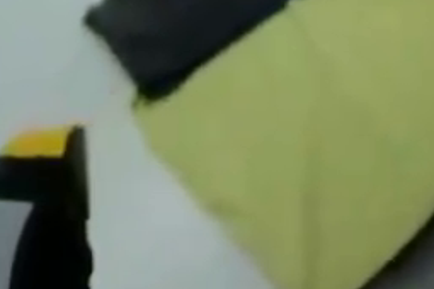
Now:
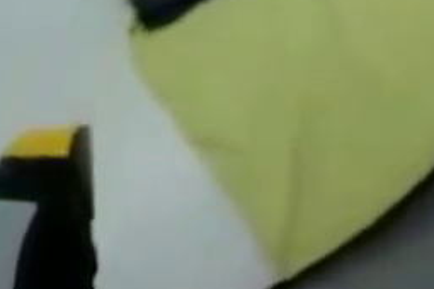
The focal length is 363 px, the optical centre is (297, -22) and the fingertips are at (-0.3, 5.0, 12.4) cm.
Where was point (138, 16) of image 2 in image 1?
[138, 89]
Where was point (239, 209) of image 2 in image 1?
[258, 265]
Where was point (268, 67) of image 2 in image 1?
[269, 126]
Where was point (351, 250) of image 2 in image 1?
[375, 286]
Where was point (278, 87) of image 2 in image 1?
[282, 145]
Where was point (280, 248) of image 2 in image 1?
out of view
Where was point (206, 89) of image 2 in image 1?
[213, 155]
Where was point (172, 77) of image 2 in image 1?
[178, 145]
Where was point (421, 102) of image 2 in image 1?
[423, 141]
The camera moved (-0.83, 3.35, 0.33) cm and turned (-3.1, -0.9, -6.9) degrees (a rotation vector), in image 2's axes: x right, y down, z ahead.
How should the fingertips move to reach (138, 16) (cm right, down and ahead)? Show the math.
Same point in image 1: (138, 89)
Lens distortion: too large to triangulate
Estimated depth ≈ 30.5 cm
Right of the camera ≈ -14.3 cm
Down from the camera ≈ 3.4 cm
Offset = (right, down, depth) - fingertips = (-14.3, 3.4, 30.5) - (-0.3, 5.0, 12.4) = (-14.0, -1.6, 18.1) cm
Between the fingers? no
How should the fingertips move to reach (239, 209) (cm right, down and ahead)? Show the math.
Same point in image 1: (258, 265)
Lens distortion: too large to triangulate
Estimated depth ≈ 20.0 cm
Right of the camera ≈ -3.8 cm
Down from the camera ≈ 15.2 cm
Offset = (right, down, depth) - fingertips = (-3.8, 15.2, 20.0) - (-0.3, 5.0, 12.4) = (-3.5, 10.2, 7.6) cm
Between the fingers? no
